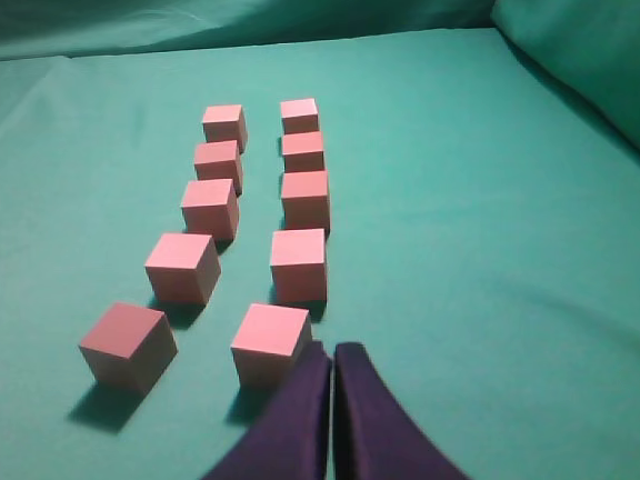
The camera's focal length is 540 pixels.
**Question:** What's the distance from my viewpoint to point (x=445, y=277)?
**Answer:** ~13 inches

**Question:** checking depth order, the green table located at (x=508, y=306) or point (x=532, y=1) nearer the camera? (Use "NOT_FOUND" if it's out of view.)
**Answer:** the green table located at (x=508, y=306)

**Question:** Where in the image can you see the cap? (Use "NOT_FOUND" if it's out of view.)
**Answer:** NOT_FOUND

